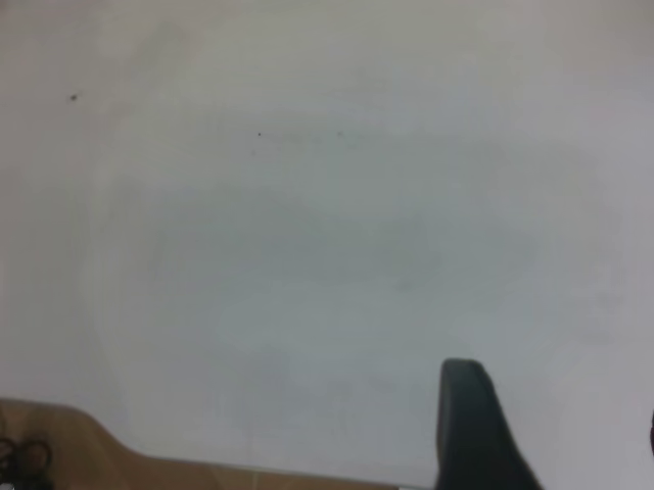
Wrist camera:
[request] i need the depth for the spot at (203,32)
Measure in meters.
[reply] about 0.55 m
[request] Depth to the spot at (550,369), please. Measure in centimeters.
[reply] about 42 cm
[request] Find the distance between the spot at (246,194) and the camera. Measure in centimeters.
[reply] about 48 cm
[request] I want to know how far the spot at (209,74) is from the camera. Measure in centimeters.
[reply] about 53 cm
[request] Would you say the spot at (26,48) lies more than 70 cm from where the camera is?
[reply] no
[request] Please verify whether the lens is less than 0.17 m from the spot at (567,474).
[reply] no
